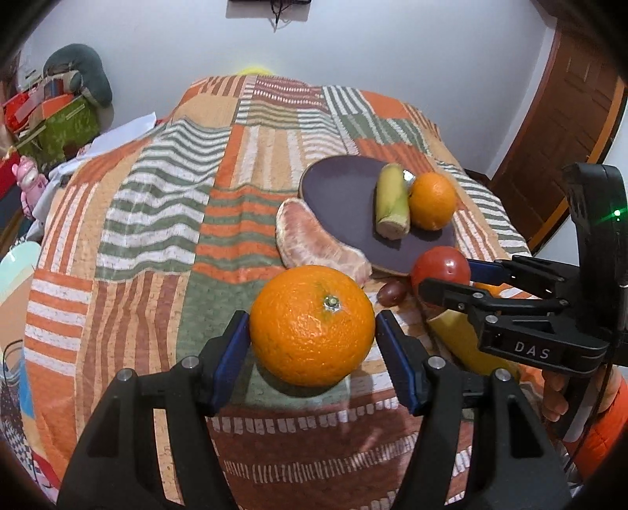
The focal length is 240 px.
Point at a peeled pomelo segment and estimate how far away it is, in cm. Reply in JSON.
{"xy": [304, 243], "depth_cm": 19.5}
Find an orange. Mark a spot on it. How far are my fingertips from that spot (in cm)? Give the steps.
Where the fingertips would meet: at (314, 315), depth: about 13.1 cm
Orange: at (313, 319), depth: about 9.8 cm
Ahead = object depth - fingertip depth = 9.8 - 13.1 = -3.3 cm
Right of the fingertips: about -0.1 cm
Down from the fingertips: about -0.7 cm
Distance = sqrt(ahead^2 + right^2 + down^2) = sqrt((-3.3)^2 + (-0.1)^2 + (-0.7)^2) = 3.4 cm
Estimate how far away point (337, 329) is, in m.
0.099
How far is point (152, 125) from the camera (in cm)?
54.5
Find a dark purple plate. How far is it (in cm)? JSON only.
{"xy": [336, 186], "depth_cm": 27.9}
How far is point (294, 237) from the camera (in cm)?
19.8
